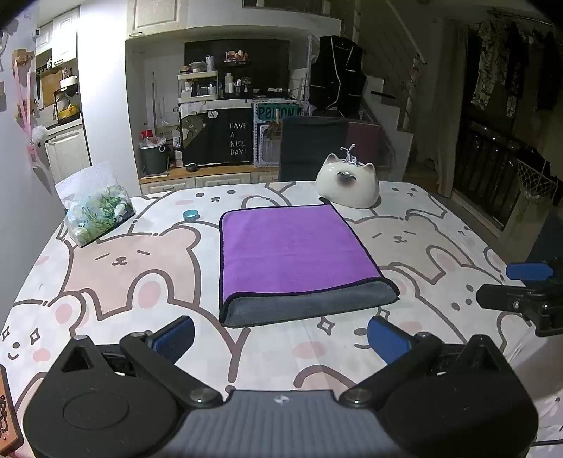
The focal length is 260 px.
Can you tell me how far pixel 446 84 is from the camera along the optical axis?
212.2 centimetres

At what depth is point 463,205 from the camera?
247.2 centimetres

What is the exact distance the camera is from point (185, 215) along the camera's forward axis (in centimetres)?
59.0

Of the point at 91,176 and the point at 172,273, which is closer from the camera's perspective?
the point at 172,273

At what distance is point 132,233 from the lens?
0.542 meters

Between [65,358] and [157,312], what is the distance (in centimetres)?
33.9

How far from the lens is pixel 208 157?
210.6cm

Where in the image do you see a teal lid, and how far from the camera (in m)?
(191, 215), 0.592 m

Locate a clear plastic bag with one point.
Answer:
(97, 208)

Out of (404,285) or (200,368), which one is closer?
(200,368)

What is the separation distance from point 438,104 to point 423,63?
811 millimetres

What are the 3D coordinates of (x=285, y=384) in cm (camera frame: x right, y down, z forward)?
(0.5, 16.2, 30.8)

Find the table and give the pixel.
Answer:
(440, 240)

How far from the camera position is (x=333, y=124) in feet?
4.136

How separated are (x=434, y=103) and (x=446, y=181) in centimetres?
97.1

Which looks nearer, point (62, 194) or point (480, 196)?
point (62, 194)

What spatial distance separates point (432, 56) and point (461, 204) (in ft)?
5.865

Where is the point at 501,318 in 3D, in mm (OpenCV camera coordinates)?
(456, 125, 389)

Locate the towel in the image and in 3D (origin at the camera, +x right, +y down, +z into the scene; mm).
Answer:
(299, 250), at (37, -13, 517)

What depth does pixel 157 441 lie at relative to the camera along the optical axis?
41mm

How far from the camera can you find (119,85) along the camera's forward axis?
4.630ft
